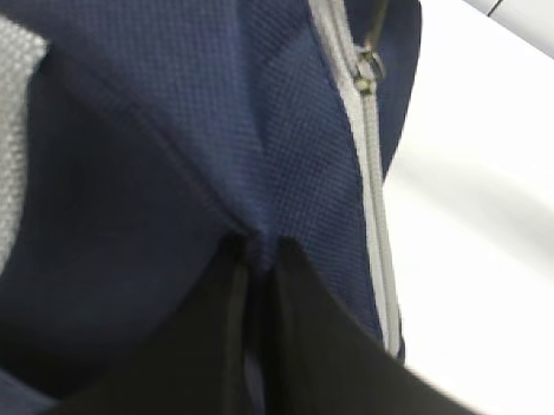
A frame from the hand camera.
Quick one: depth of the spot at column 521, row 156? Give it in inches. about 21.3 in
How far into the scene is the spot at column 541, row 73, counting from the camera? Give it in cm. about 64.1 cm
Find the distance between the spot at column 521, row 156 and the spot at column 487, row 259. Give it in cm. about 14.0 cm
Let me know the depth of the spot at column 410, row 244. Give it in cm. about 43.5 cm
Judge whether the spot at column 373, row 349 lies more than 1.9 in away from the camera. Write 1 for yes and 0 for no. 1
